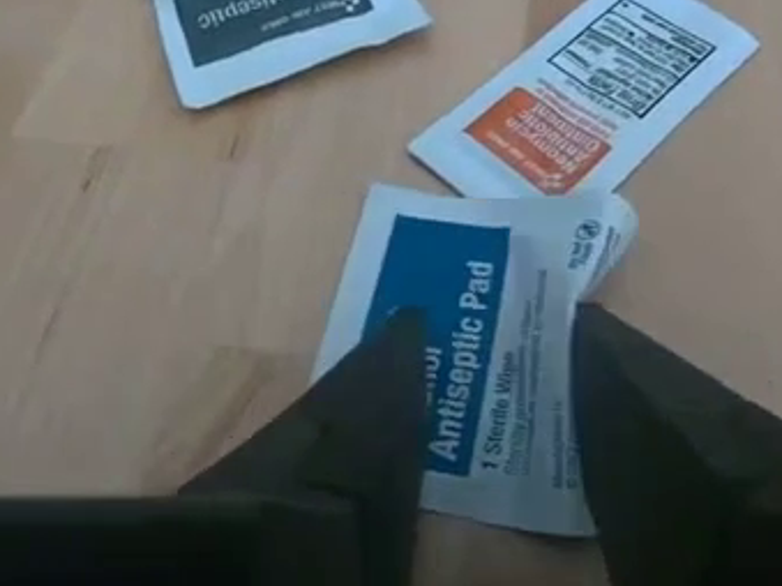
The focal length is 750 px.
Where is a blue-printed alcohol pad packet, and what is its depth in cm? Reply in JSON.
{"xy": [494, 264], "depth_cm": 11.9}
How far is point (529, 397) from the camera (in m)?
0.11
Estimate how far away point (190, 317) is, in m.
0.12
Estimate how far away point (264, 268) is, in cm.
12.1
